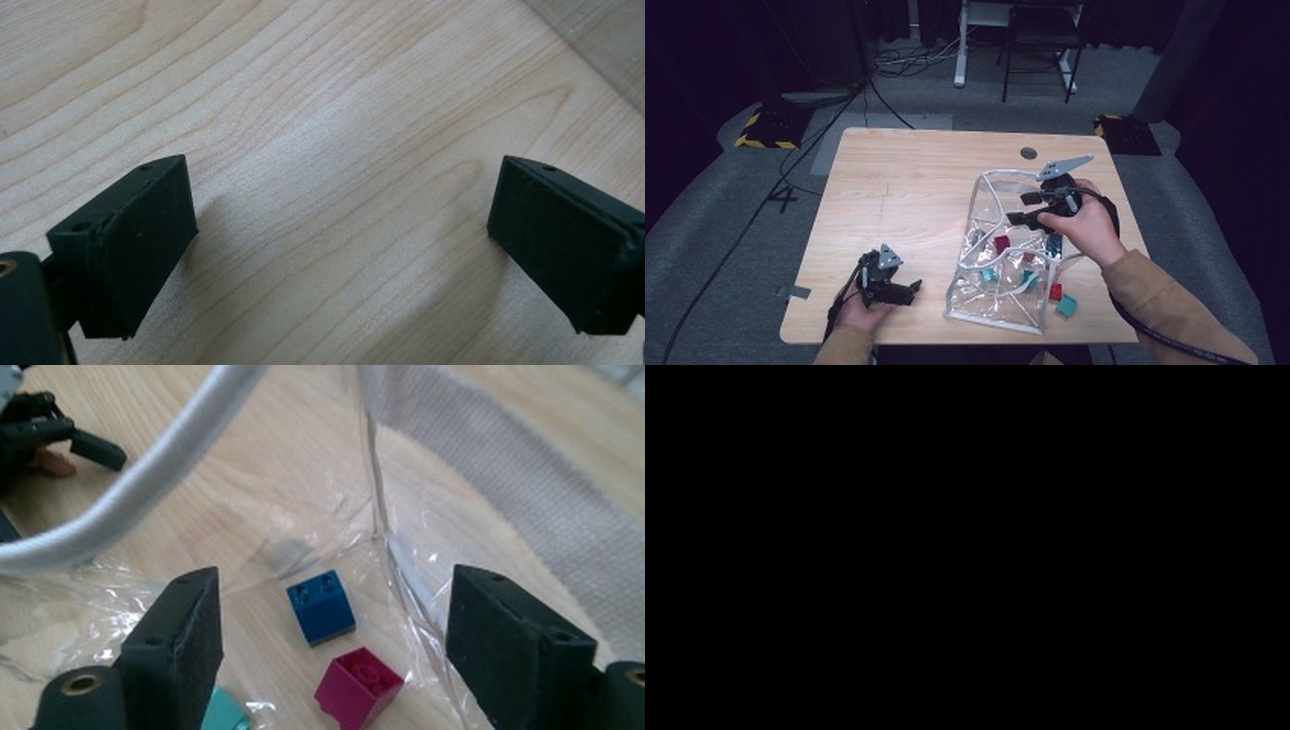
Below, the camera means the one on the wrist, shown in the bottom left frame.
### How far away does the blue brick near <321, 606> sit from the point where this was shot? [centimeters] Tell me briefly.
The camera is separated from the blue brick near <321, 606> by 24.3 centimeters.

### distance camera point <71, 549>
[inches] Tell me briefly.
Point <71, 549> lies at roughly 3.0 inches from the camera.

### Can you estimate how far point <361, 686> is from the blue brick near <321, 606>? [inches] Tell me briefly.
The distance separating the blue brick near <321, 606> and point <361, 686> is roughly 2.0 inches.

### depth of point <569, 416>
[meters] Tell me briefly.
The camera is separated from point <569, 416> by 0.331 meters.

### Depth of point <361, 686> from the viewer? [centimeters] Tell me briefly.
Point <361, 686> is at a depth of 21.8 centimeters.

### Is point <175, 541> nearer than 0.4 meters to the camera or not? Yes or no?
yes

